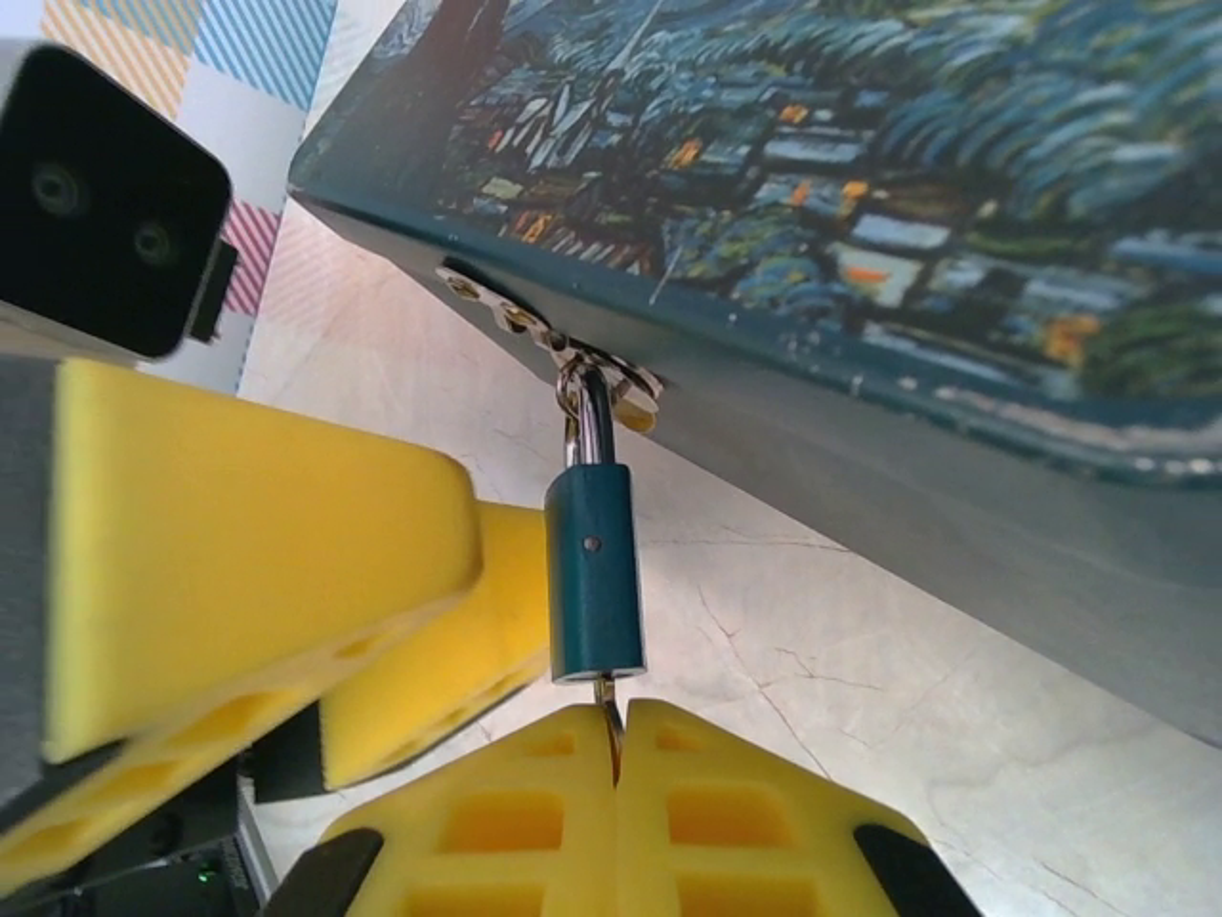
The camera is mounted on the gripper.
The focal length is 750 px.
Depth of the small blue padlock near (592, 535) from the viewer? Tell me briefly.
Somewhere near 8.8 cm.
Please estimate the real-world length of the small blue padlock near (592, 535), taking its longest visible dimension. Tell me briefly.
My estimate is 4.1 cm.
